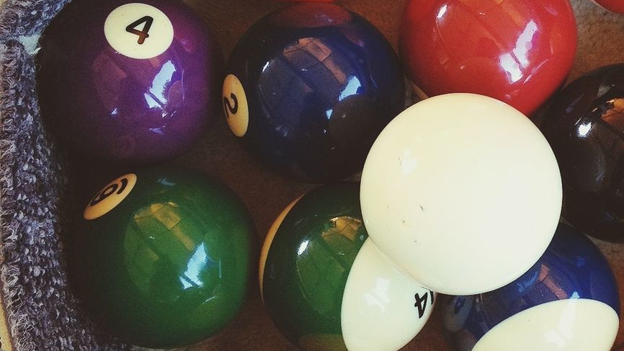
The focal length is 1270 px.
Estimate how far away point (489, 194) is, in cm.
35.4
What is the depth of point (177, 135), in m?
0.40
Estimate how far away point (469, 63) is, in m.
0.39
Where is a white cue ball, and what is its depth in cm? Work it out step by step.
Pixel: (461, 192)
Edge pixels: (378, 135), (544, 250)
Apparent size = sqrt((544 - 378)^2 + (250 - 135)^2) = 202 px
Real size ≈ 5.7 cm
Distance = focal length * real size / apparent size = 1270 * 5.7 / 202 = 35.8 cm
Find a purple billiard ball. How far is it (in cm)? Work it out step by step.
Pixel: (128, 76)
Edge pixels: (38, 56), (217, 95)
Apparent size = sqrt((217 - 38)^2 + (95 - 56)^2) = 183 px
Real size ≈ 5.5 cm
Distance = focal length * real size / apparent size = 1270 * 5.5 / 183 = 38.2 cm
